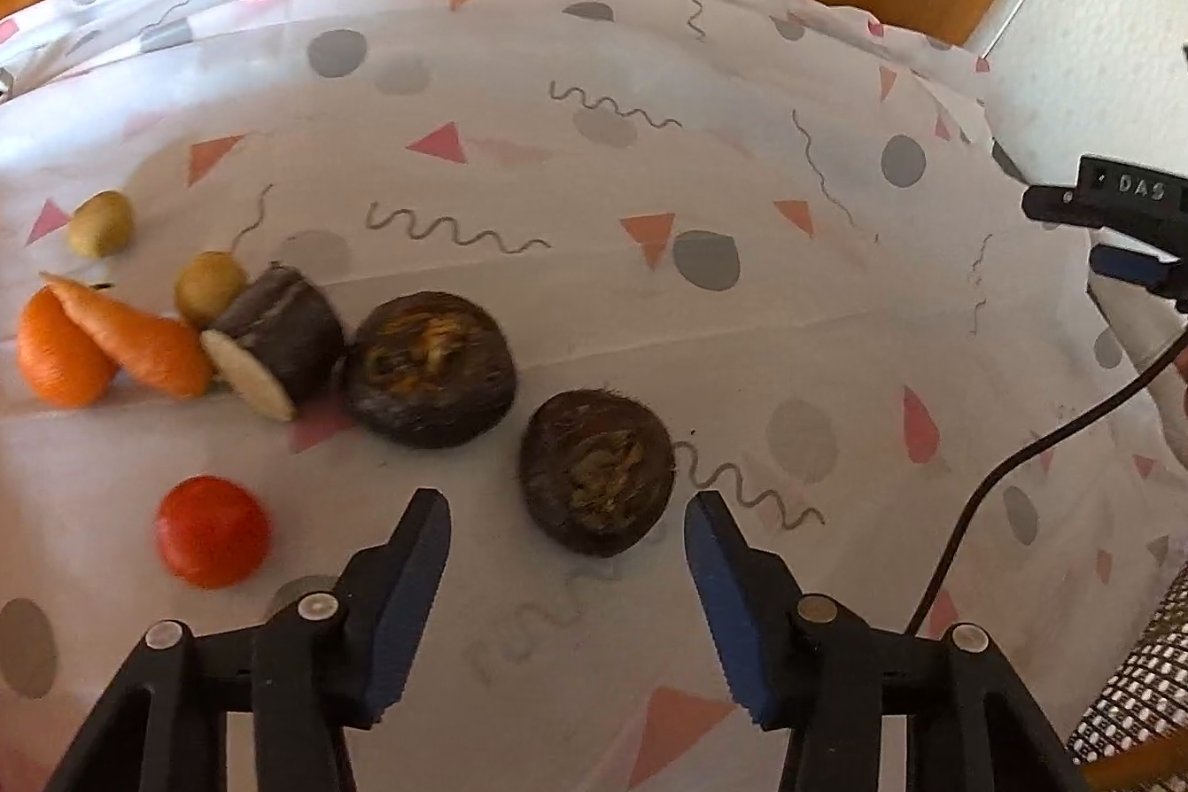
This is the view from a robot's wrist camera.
If you rotated this photo by 180 degrees, would the carrot be the higher of the two, compared with the red tomato at (213,531)?
Answer:
no
Turn the image upside down: which of the red tomato at (213,531) or the carrot would now appear lower?
Answer:
the carrot
To hold on to the red tomato at (213,531) with a single half-width crop, which side should I cut away, left or right?
Answer:
right
If the carrot were nudged away from the picture's centre line, which way would it travel, left or right?
Answer:
left
